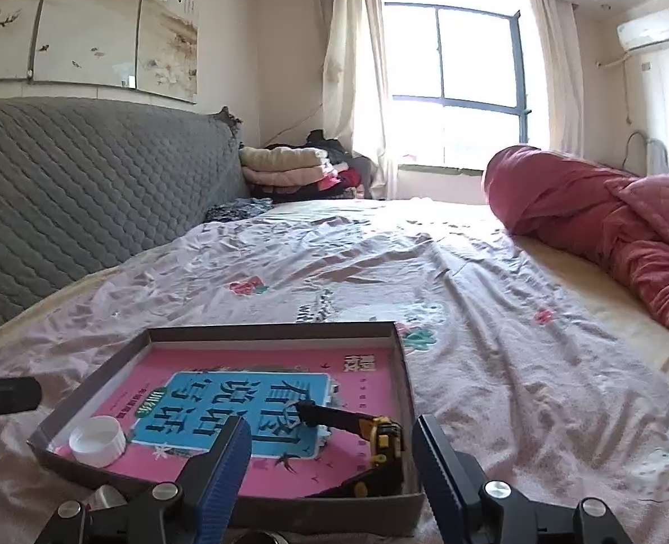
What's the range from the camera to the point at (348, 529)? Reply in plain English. The point at (348, 529) appears at a camera distance of 151 millimeters.
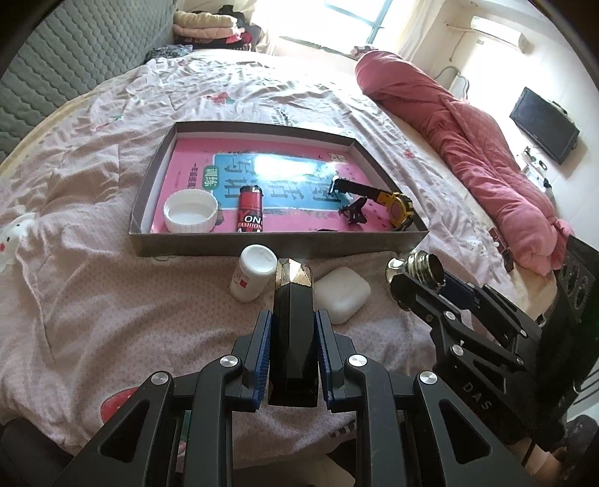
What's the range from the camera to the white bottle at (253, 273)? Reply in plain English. The white bottle at (253, 273) appears at a camera distance of 152 millimeters.
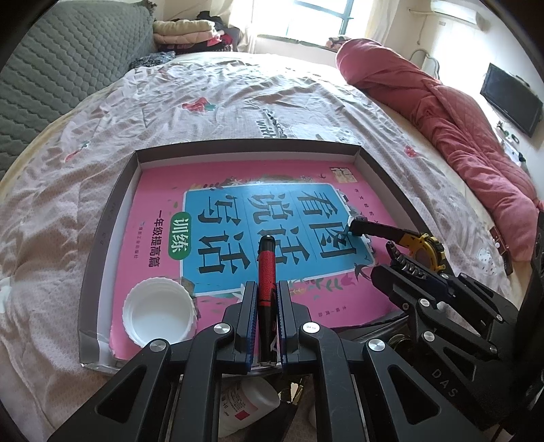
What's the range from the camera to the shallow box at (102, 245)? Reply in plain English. The shallow box at (102, 245) appears at a camera distance of 131 millimeters.
